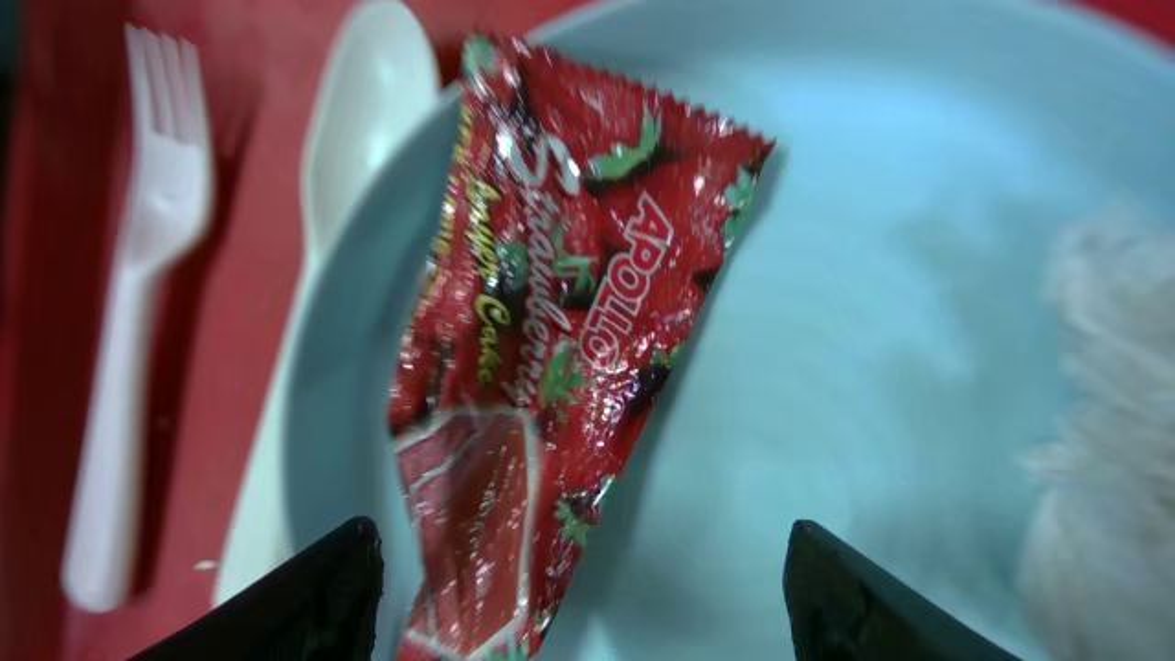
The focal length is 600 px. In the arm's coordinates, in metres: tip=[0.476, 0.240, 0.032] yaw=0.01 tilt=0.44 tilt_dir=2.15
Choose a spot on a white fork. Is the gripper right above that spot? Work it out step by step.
White fork: pixel (169, 195)
Going straight down, the gripper lands at: (614, 490)
Gap right in the picture: about -0.116 m
Gap up in the picture: about 0.065 m
Picture right, in the arm's axes = (cos(yaw), sin(yaw)) = (cos(0.01), sin(0.01)) = (1.000, 0.010)
Picture up, in the arm's axes = (-sin(yaw), cos(yaw)) = (-0.010, 1.000)
Move = gap right * picture right + gap up * picture up = -0.116 * (1.000, 0.010) + 0.065 * (-0.010, 1.000) = (-0.117, 0.064) m
Target = tip + move = (0.476, 0.240) + (-0.117, 0.064) = (0.359, 0.304) m
Distance to move = sqrt((-0.117)^2 + 0.064^2) = 0.133 m
Lined up (within 0.02 m)? 0.133 >= 0.02, so no
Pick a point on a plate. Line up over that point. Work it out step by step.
Plate: pixel (968, 116)
Going straight down, the gripper lands at: (614, 490)
Gap right in the picture: about 0.060 m
Gap up in the picture: about 0.069 m
Picture right, in the arm's axes = (cos(yaw), sin(yaw)) = (cos(0.01), sin(0.01)) = (1.000, 0.010)
Picture up, in the arm's axes = (-sin(yaw), cos(yaw)) = (-0.010, 1.000)
Move = gap right * picture right + gap up * picture up = 0.060 * (1.000, 0.010) + 0.069 * (-0.010, 1.000) = (0.059, 0.070) m
Target = tip + move = (0.476, 0.240) + (0.059, 0.070) = (0.535, 0.310) m
Distance to move = sqrt(0.059^2 + 0.070^2) = 0.092 m
Lined up to begin with (within 0.02 m)? 0.092 >= 0.02, so no
